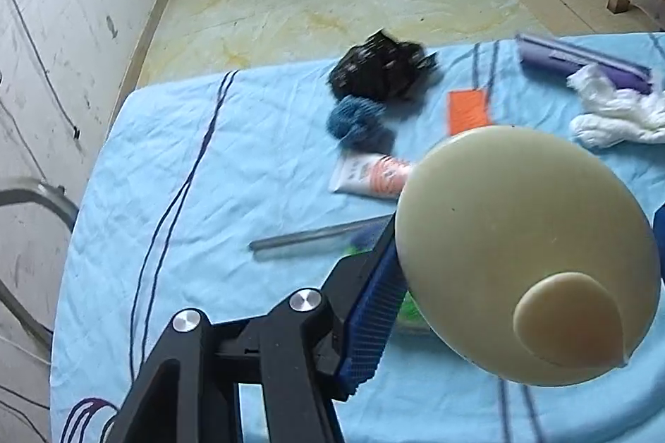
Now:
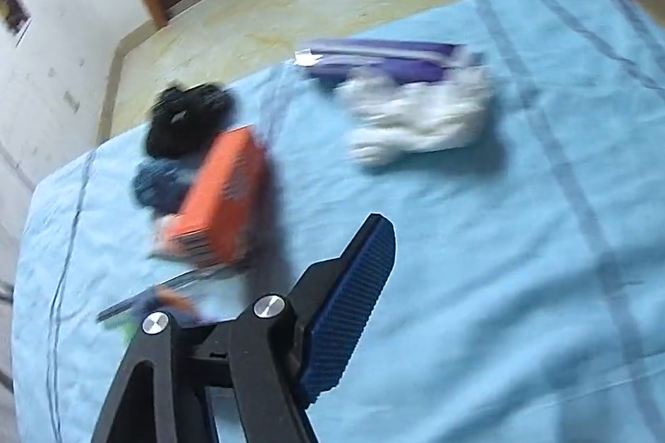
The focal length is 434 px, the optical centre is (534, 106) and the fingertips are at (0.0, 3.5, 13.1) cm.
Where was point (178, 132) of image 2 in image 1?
[388, 80]
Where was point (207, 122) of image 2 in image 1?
[406, 77]
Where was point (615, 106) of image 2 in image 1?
out of view
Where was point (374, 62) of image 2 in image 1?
[593, 64]
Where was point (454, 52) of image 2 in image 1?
[649, 73]
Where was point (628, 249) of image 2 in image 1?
out of view
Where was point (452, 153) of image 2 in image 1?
[656, 148]
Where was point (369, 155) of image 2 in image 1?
[596, 137]
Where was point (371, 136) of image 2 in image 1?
[601, 123]
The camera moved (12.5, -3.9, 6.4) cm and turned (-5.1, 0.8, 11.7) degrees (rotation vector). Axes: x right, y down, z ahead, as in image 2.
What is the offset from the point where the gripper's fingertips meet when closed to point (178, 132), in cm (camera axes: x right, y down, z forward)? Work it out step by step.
In image 1: (388, 80)
Lens distortion: too large to triangulate
Depth: about 21.0 cm
Right of the camera: about -23.0 cm
Down from the camera: about 1.7 cm
Offset = (right, down, depth) - fingertips = (-23.0, 1.7, 21.0) - (0.0, 3.5, 13.1) = (-23.0, -1.8, 7.9) cm
Between the fingers? no
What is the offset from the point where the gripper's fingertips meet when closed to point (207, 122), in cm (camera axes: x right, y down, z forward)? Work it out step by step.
In image 1: (406, 77)
Lens distortion: too large to triangulate
Depth: about 22.9 cm
Right of the camera: about -21.8 cm
Down from the camera: about 1.0 cm
Offset = (right, down, depth) - fingertips = (-21.8, 1.0, 22.9) - (0.0, 3.5, 13.1) = (-21.8, -2.5, 9.8) cm
Between the fingers? no
